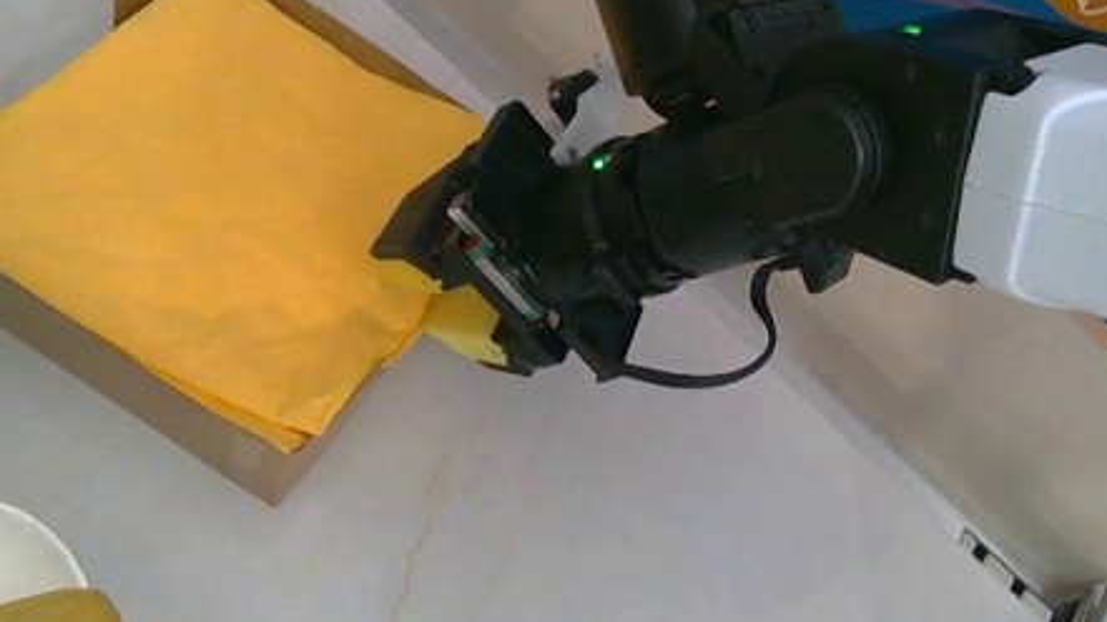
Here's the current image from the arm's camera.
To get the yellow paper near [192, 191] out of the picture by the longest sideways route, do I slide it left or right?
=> Right
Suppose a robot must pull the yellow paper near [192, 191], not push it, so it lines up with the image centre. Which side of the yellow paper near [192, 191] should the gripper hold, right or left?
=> Right
